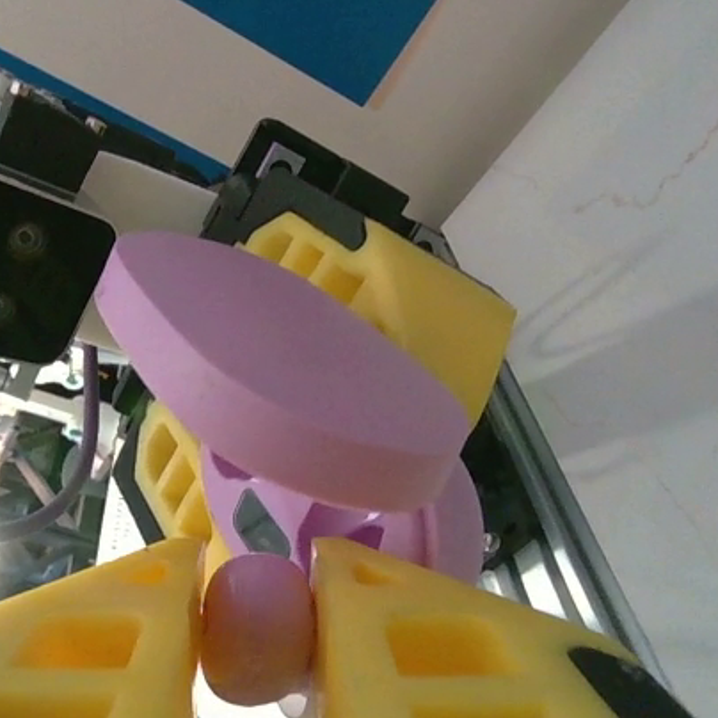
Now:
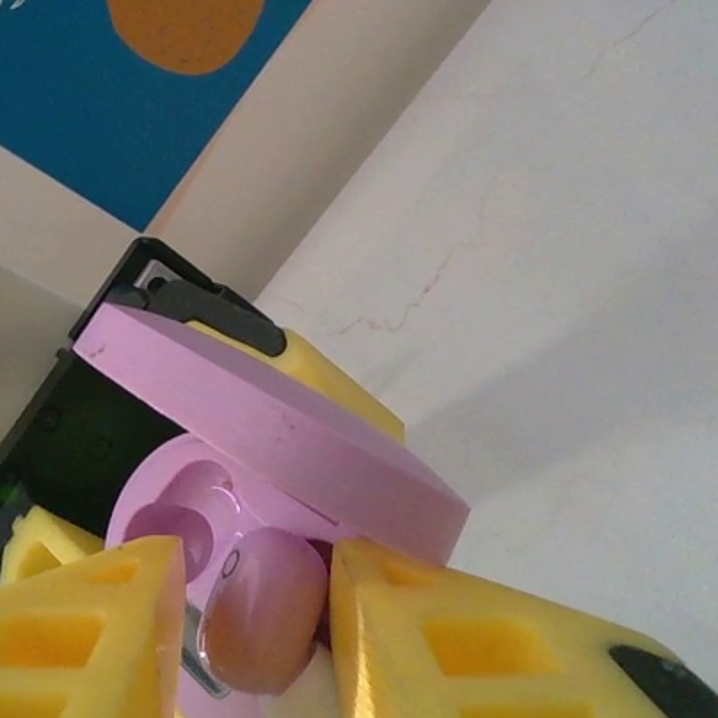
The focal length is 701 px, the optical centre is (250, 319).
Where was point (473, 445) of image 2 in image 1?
out of view
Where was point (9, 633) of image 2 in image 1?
on the gripper
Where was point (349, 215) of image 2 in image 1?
[599, 73]
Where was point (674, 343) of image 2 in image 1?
out of view
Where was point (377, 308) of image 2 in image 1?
[625, 181]
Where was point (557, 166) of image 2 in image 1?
out of view
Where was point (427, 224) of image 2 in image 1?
[699, 77]
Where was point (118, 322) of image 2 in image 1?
moved
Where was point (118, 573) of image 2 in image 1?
on the gripper
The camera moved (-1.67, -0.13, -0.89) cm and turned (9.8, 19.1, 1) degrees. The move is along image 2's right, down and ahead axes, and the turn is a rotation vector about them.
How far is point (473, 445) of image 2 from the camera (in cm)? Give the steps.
Same point in image 1: out of view, so can't triangulate
Depth: about 46.8 cm
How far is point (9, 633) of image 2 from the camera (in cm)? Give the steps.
Same point in image 1: it moves with the camera, so can't triangulate
Depth: about 6.9 cm
